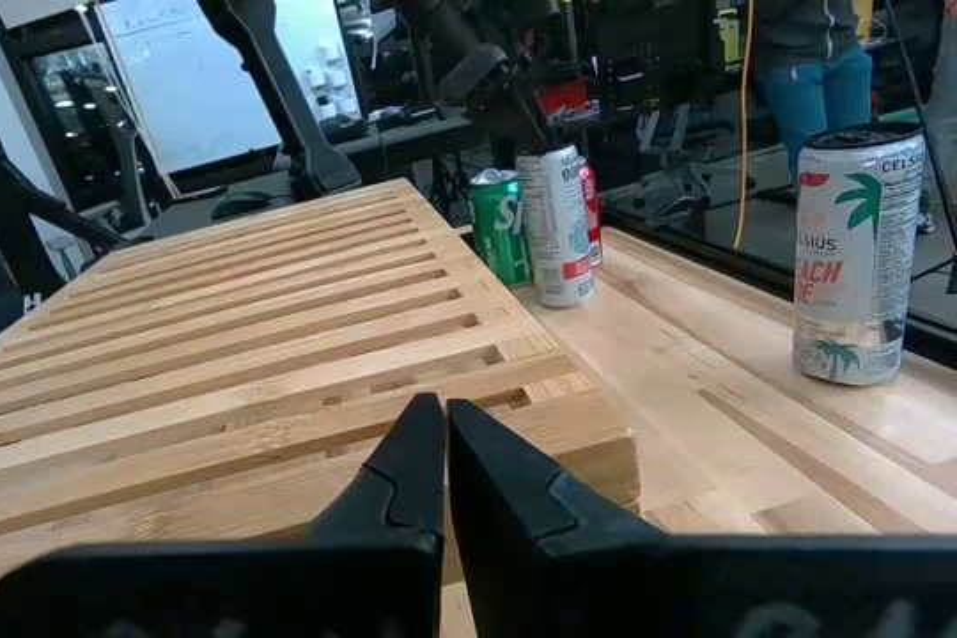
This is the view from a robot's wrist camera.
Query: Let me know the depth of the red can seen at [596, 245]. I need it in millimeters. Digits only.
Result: 604
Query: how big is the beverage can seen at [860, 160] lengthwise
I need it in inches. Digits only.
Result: 6.2
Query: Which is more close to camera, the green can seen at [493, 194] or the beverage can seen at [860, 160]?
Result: beverage can
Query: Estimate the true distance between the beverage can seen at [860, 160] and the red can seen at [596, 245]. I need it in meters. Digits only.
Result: 0.295
